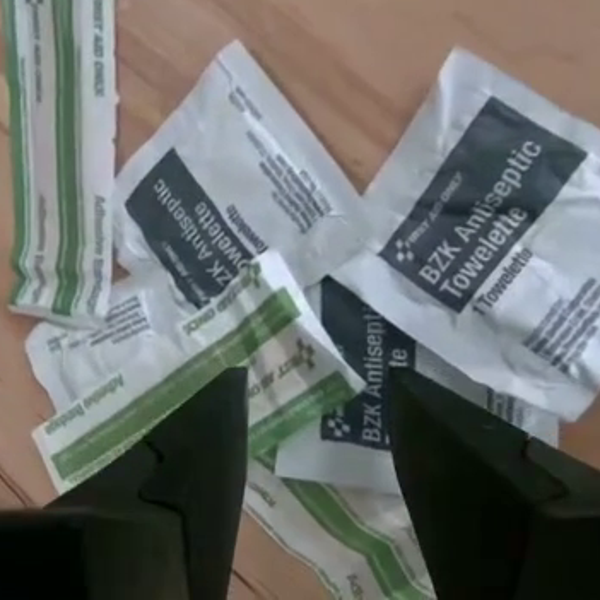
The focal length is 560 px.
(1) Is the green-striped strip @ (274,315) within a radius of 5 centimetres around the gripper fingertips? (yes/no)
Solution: Yes
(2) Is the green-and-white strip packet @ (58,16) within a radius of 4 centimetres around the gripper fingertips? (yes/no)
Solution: No
